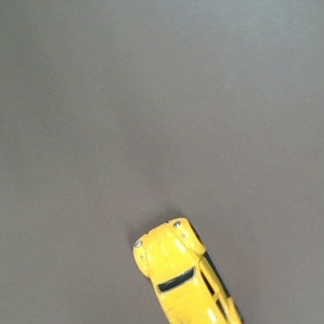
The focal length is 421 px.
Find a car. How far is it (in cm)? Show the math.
Location: (191, 304)
Edge pixels: (162, 307), (218, 276)
Size in the image = √((218 - 162)² + (307 - 276)²) = 64 px
Real size ≈ 4.5 cm
Distance from the camera = focal length × real size / size in the image = 421 × 4.5 / 64 = 29.6 cm
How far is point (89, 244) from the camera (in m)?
0.318
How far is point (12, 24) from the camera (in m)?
0.305
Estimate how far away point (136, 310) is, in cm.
32.0
